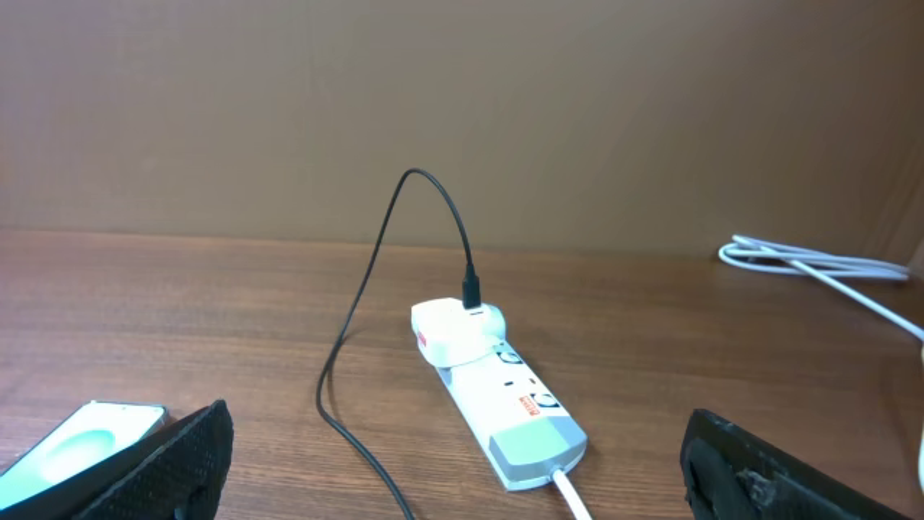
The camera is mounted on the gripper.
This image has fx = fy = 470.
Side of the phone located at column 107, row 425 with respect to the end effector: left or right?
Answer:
The phone located at column 107, row 425? left.
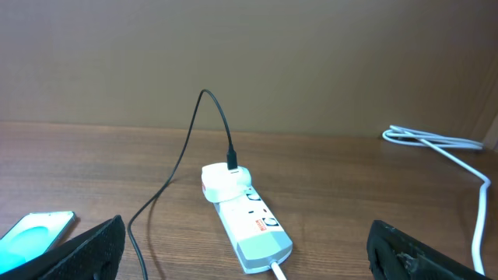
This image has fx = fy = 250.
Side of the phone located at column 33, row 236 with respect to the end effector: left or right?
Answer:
The phone located at column 33, row 236? left.
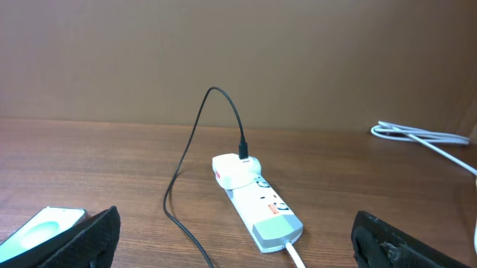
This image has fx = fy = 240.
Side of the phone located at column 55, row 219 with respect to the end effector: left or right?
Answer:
The phone located at column 55, row 219? left.
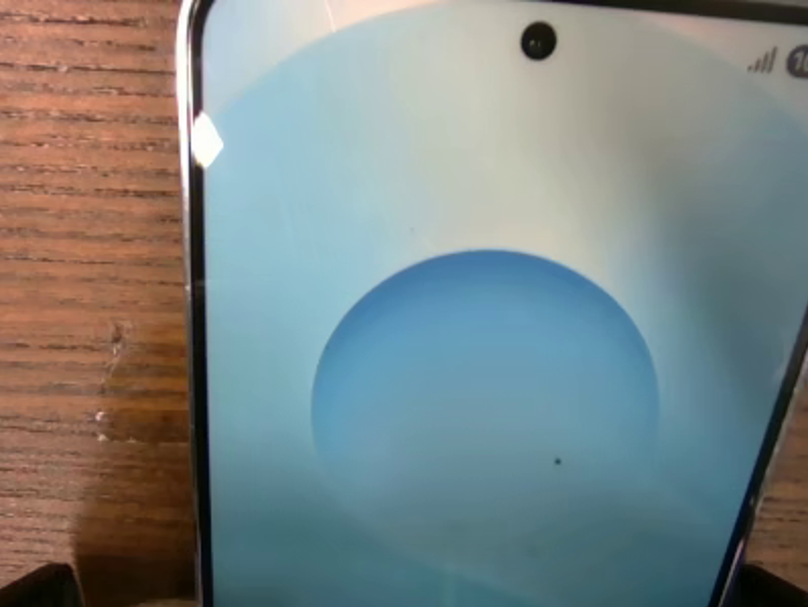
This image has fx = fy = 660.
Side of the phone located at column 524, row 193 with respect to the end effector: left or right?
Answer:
The phone located at column 524, row 193? right.
